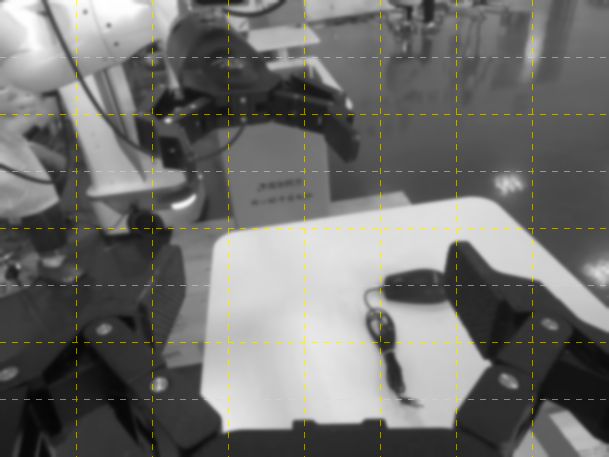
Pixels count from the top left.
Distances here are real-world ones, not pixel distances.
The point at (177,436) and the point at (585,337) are 3.7 inches apart.
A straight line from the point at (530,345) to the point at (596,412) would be 1.0 inches long.
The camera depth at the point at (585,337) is 3.9 inches.
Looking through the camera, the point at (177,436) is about 2.8 inches away.
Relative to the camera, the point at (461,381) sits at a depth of 20.6 inches.
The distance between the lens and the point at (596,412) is 3.8 inches.
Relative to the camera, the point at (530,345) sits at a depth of 3.6 inches.
